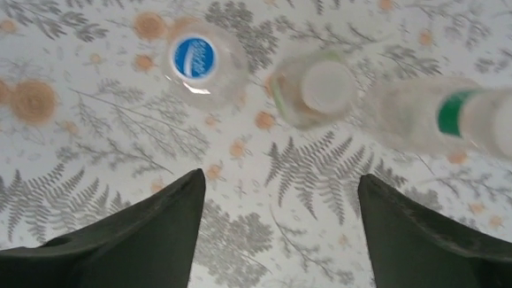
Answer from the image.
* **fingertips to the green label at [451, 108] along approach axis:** 7 cm
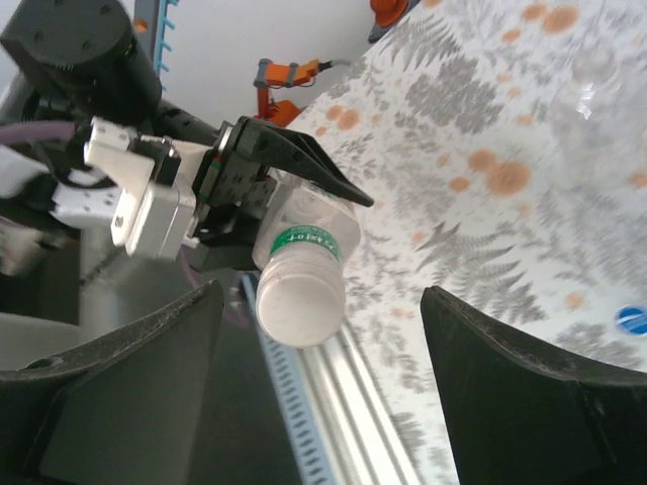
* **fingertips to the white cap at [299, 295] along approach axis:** 1 cm
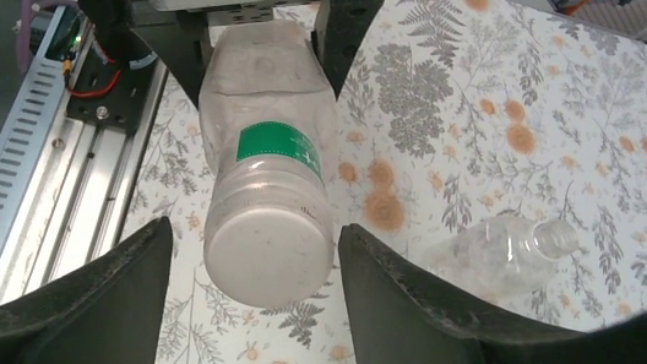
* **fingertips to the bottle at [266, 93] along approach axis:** 7 cm
